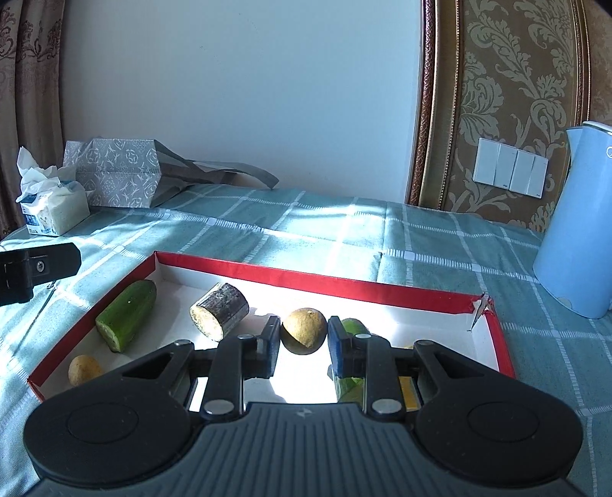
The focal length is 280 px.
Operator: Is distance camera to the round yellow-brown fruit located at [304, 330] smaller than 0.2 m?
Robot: Yes.
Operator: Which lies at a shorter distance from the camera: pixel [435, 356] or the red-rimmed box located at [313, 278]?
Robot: Should be pixel [435, 356].
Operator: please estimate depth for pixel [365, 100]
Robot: Estimated at 52.0 cm.
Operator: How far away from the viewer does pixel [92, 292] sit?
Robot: 25.1 cm, roughly.
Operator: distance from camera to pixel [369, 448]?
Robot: Estimated at 4.4 cm.
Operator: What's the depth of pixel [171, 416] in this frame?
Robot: Maybe 4.9 cm.
